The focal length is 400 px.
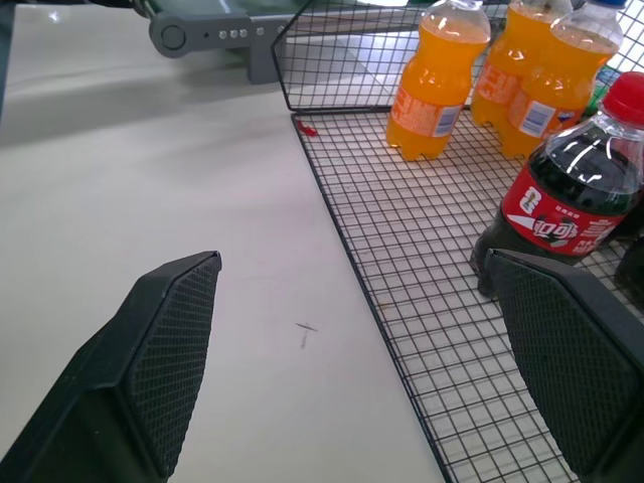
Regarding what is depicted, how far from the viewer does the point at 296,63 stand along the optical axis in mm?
467

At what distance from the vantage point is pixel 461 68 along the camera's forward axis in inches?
12.16

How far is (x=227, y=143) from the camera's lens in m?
0.361

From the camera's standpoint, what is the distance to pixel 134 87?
404 millimetres

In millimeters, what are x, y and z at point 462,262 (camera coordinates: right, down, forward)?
(109, 15, 304)

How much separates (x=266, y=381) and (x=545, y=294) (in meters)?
0.179

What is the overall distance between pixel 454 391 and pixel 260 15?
0.382m

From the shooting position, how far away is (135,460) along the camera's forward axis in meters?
0.062

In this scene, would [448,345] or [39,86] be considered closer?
[448,345]

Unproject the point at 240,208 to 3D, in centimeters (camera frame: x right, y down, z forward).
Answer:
(-6.1, -2.6, 30.8)

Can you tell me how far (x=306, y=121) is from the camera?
400 millimetres

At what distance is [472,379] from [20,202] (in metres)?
0.333

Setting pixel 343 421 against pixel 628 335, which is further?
pixel 343 421

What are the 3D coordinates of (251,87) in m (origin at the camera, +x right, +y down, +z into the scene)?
(-0.075, -0.170, 0.432)

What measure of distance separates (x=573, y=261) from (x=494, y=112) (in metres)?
0.240

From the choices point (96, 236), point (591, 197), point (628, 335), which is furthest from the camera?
point (96, 236)

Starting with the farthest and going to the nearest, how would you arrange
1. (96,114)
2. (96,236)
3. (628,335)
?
(96,114) > (96,236) > (628,335)

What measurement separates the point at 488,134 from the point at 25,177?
1.430ft

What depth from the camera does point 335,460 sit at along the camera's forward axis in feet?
0.660

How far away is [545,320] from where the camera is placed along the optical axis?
2.95 inches

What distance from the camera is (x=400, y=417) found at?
22.1 cm

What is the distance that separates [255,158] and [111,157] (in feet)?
0.392

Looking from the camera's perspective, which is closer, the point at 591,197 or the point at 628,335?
the point at 628,335
